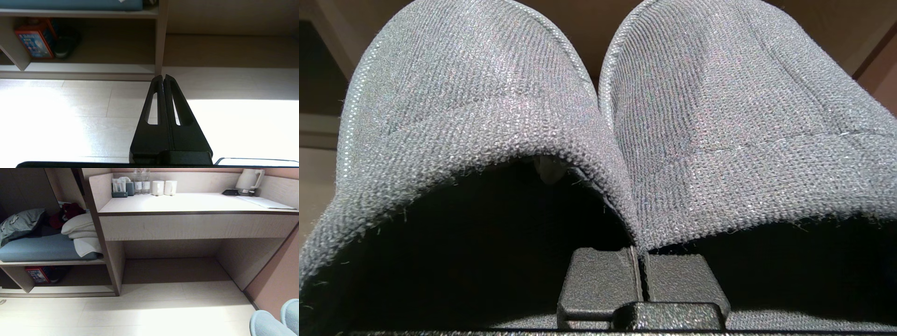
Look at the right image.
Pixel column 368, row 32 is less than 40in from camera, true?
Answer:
Yep.
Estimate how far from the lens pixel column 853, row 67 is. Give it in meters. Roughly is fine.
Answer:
~0.68m.
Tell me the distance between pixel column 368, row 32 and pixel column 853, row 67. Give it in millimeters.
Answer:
~1144mm.
